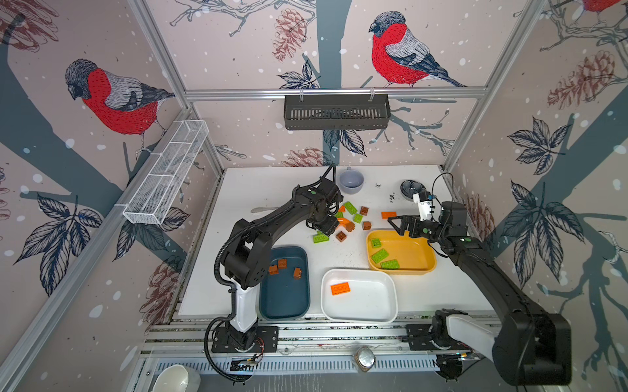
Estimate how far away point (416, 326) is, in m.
0.76
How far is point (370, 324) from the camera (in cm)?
78.1
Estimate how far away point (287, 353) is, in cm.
71.9
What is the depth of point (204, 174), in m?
1.16
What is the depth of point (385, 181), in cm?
119.5
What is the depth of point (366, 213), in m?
1.05
